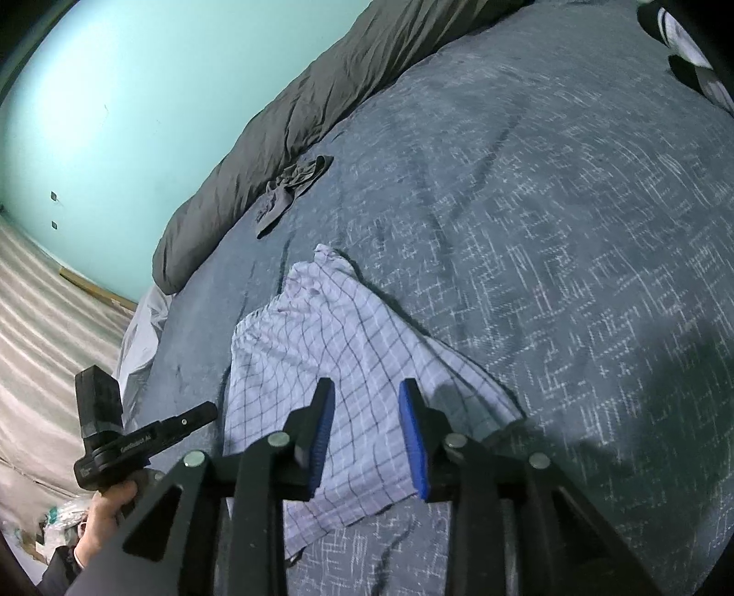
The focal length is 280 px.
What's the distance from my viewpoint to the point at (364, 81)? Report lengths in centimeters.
49.9 cm
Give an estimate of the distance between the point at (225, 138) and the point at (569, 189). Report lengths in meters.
1.188 m
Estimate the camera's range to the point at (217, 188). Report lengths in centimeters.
75.9 cm
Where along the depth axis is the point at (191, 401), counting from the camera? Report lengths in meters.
0.429 m
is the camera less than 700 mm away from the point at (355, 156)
yes
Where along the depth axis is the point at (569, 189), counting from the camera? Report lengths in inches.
5.3 in
